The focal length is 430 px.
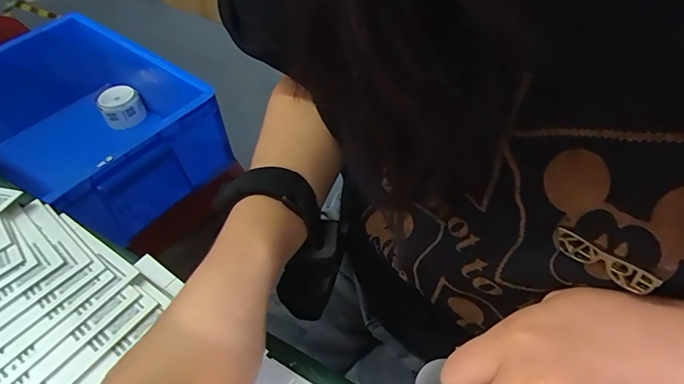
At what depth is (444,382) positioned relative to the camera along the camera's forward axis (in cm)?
18.1

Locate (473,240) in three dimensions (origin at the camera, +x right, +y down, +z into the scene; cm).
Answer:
(6.9, 2.6, 22.6)

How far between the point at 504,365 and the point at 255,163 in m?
0.202

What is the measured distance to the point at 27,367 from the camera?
0.709 ft

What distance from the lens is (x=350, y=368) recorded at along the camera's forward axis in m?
0.403

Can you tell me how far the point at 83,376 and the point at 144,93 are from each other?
0.699 m

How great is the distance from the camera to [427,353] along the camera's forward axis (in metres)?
0.339

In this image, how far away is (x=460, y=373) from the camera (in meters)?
0.176

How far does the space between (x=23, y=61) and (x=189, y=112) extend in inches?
17.91

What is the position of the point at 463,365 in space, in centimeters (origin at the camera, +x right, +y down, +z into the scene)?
(5.0, 7.1, 17.6)

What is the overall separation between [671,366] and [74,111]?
978 mm

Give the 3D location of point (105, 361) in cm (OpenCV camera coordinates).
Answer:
(-12.0, 8.6, 21.8)

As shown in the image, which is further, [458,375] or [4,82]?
[4,82]

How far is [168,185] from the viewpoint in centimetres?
63.2

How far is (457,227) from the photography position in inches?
9.39

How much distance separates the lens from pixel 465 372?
174mm

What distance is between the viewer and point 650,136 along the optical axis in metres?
0.132

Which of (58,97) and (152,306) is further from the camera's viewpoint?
(58,97)

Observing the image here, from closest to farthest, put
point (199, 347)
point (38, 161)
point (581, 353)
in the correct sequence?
1. point (581, 353)
2. point (199, 347)
3. point (38, 161)

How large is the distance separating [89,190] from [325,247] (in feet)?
1.335

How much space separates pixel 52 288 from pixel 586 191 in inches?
10.69

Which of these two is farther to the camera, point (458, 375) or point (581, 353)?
point (458, 375)

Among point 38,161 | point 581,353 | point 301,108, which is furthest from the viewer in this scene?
point 38,161
